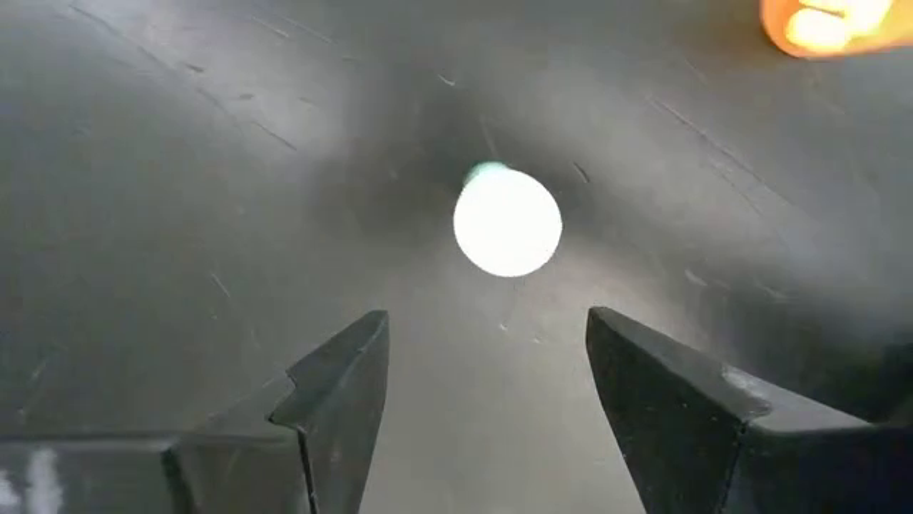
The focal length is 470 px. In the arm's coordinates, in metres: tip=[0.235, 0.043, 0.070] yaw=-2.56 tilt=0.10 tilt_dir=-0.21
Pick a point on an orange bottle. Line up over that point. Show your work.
Orange bottle: at (816, 27)
Going straight down, the gripper lands at: (494, 240)
Error right in the picture ≈ 0.107 m
Error up in the picture ≈ 0.078 m
Picture right, in the arm's axes = (cos(yaw), sin(yaw)) = (cos(-2.56), sin(-2.56)) = (-0.836, -0.549)
Picture up, in the arm's axes = (-sin(yaw), cos(yaw)) = (0.549, -0.836)
Move = error right × picture right + error up × picture up = 0.107 × (-0.836, -0.549) + 0.078 × (0.549, -0.836) = (-0.047, -0.124) m
Target = tip + move = (0.235, 0.043) + (-0.047, -0.124) = (0.188, -0.081) m
Distance to move = √((-0.047)² + (-0.124)²) = 0.133 m
Lined up already (within 0.02 m)? 0.133 ≥ 0.02, so no
